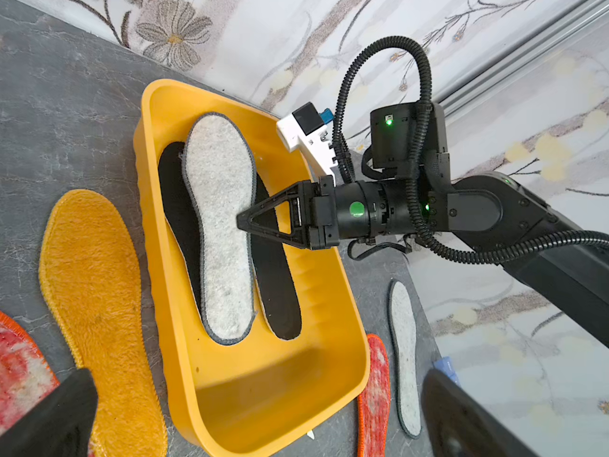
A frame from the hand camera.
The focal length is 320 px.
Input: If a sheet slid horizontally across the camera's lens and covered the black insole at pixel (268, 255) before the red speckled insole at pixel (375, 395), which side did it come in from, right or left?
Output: left
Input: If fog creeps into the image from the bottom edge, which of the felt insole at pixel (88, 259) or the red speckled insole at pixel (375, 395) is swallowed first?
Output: the red speckled insole
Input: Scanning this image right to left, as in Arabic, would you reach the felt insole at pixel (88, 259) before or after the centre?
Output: after
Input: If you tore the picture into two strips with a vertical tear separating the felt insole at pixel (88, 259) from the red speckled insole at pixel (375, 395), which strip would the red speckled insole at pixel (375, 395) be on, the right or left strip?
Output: right
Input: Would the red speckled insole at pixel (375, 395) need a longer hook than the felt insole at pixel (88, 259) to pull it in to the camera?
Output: yes
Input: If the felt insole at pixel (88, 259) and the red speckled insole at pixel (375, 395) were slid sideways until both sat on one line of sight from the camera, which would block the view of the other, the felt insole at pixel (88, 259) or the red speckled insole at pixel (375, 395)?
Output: the felt insole
